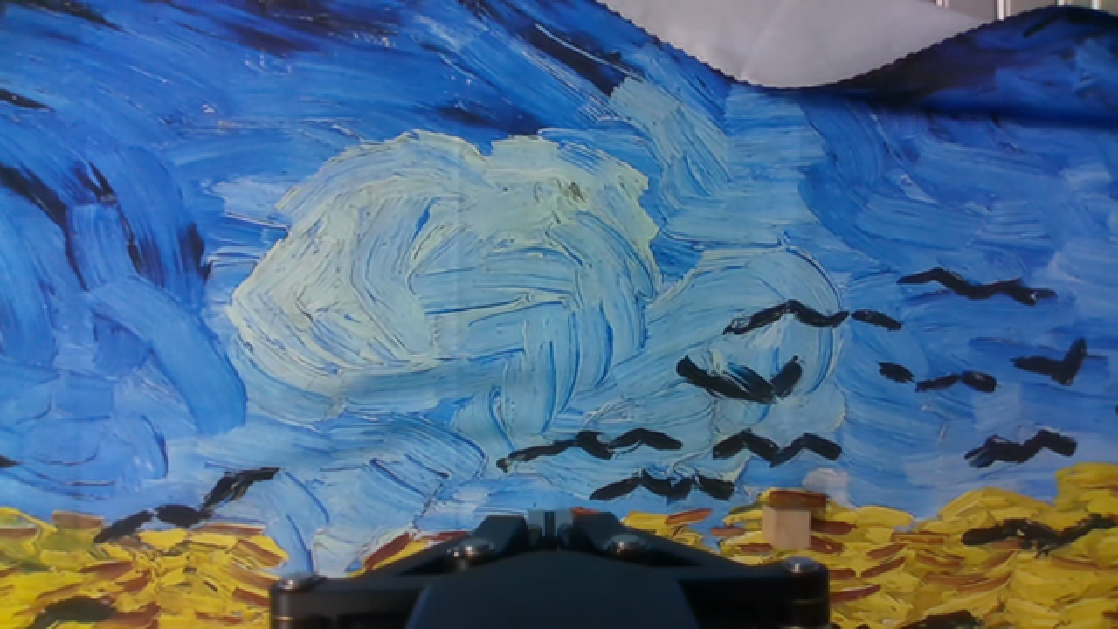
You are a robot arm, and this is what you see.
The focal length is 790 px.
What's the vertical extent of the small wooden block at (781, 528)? 1.7 centimeters.
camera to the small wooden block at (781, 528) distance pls 42.7 centimeters.
